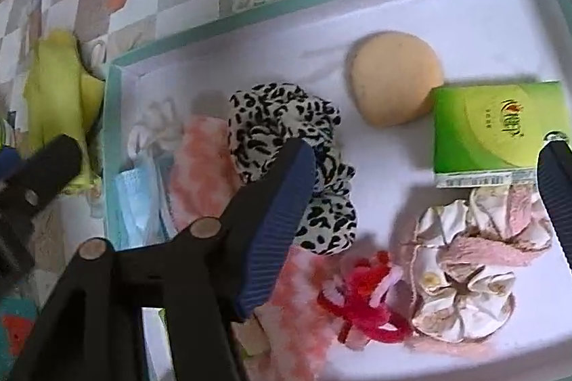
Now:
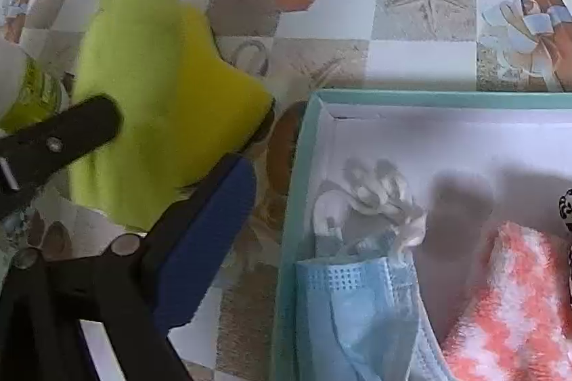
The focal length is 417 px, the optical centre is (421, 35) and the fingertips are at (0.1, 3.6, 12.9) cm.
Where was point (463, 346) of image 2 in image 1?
[174, 211]
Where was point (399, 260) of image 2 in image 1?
[147, 159]
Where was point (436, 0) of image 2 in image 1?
out of view
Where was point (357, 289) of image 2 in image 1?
[138, 187]
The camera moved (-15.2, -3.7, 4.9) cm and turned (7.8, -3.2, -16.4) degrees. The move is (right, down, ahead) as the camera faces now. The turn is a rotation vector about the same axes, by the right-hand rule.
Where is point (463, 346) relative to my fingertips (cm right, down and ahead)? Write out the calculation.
Same point in image 1: (174, 211)
Lens distortion: too large to triangulate
Depth ≈ 11.5 cm
Right of the camera ≈ 1.4 cm
Down from the camera ≈ 10.9 cm
Offset = (right, down, depth) - fingertips = (1.4, 10.9, 11.5) - (0.1, 3.6, 12.9) = (1.3, 7.3, -1.4) cm
Would closing now pinch that exact spot? no
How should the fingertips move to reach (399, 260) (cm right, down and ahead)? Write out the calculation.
Same point in image 1: (147, 159)
Lens distortion: too large to triangulate
Depth ≈ 14.2 cm
Right of the camera ≈ -0.8 cm
Down from the camera ≈ 8.6 cm
Offset = (right, down, depth) - fingertips = (-0.8, 8.6, 14.2) - (0.1, 3.6, 12.9) = (-0.9, 5.0, 1.3) cm
Would closing now pinch that exact spot? no
